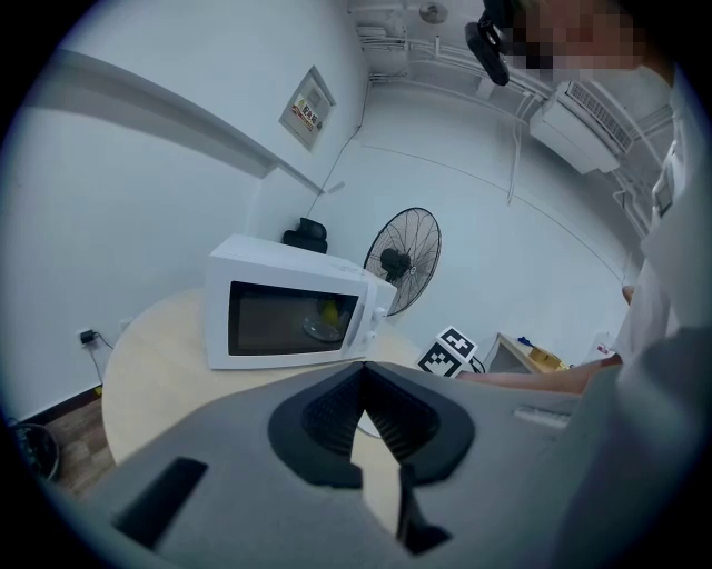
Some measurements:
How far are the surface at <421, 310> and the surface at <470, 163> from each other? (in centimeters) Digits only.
158.5
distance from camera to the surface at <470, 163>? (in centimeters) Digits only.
129.8
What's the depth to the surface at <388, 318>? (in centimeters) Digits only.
169.9
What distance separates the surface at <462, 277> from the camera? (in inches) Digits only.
58.4
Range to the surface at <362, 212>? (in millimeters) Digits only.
1607
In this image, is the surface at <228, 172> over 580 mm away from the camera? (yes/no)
yes
